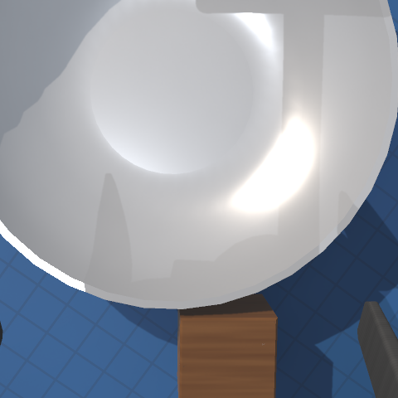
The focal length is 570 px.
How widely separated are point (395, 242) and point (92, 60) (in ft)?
0.511

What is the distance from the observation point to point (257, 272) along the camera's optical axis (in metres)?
0.221

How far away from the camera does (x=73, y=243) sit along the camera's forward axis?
0.736ft

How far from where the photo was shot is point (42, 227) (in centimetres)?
22.1

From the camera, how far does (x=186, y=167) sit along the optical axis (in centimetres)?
24.5

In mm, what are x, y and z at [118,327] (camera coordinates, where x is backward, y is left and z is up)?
(-253, 36, -57)

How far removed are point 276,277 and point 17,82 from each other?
0.128 metres

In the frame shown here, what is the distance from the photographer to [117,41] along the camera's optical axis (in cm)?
23.8

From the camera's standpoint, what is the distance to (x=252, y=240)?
9.16 inches

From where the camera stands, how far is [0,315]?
0.250 meters

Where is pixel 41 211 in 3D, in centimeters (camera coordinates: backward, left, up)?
(-22.4, 6.2, -0.5)

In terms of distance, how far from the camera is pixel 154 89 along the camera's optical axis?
0.241 m

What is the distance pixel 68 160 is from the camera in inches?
9.36

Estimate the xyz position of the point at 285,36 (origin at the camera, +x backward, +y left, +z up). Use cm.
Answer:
(-23.8, -3.6, 6.8)
